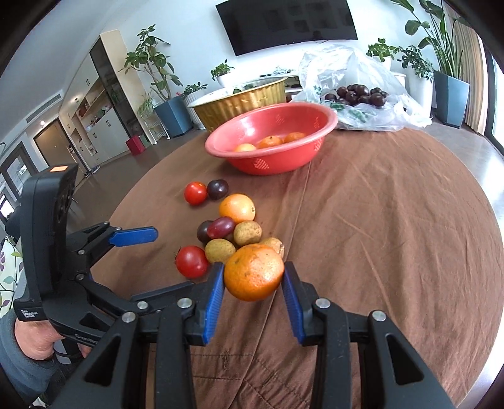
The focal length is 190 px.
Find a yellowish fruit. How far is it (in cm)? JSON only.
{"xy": [247, 232], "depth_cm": 17.4}
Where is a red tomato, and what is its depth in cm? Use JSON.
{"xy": [191, 263], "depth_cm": 16.5}
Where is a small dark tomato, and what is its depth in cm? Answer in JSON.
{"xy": [342, 91], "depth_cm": 31.8}
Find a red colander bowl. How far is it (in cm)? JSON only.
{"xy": [314, 120], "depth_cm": 27.6}
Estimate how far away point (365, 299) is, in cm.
11.9
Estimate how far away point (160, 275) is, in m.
0.192
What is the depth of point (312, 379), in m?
0.092
